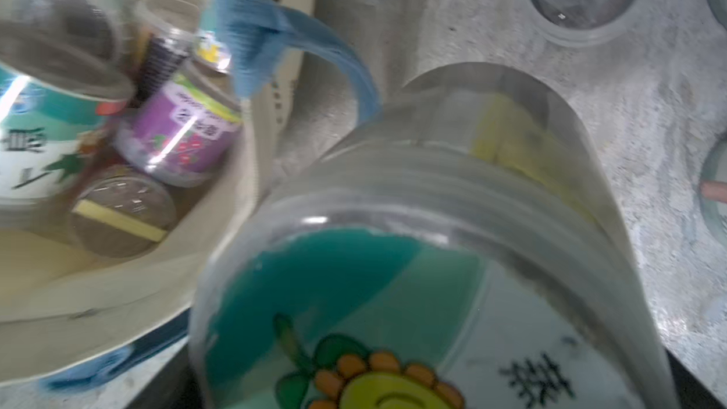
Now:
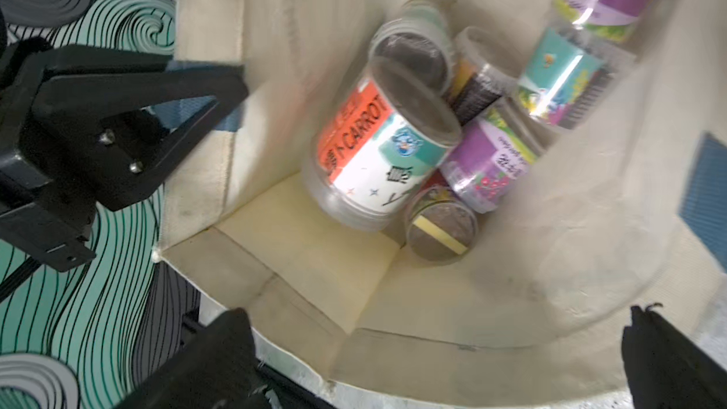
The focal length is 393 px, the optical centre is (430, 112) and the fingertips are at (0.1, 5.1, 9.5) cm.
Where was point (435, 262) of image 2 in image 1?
[123, 257]
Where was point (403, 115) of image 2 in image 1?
[6, 63]
